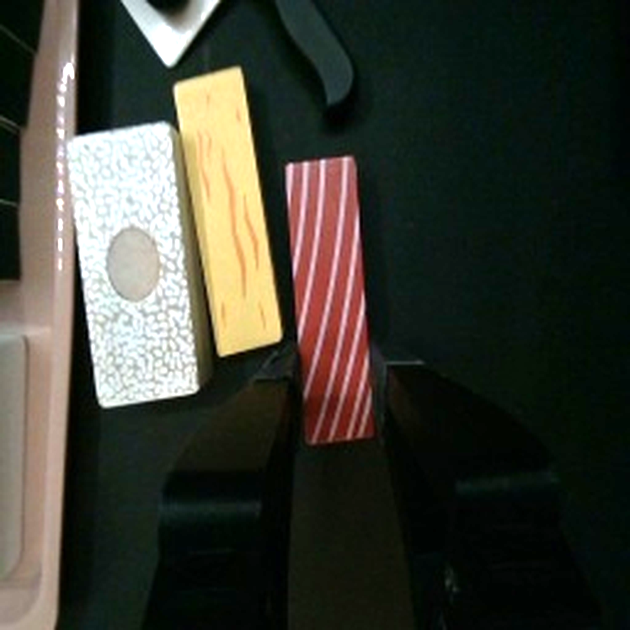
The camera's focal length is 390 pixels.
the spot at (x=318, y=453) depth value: 144 mm
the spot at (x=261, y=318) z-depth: 126 mm
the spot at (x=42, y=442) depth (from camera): 136 mm
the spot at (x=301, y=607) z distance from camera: 150 mm
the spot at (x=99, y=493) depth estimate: 142 mm
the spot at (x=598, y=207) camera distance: 143 mm
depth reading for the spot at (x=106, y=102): 138 mm
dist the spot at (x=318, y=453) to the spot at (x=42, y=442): 99 mm
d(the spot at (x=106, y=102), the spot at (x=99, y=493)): 107 mm
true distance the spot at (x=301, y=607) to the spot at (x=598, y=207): 161 mm
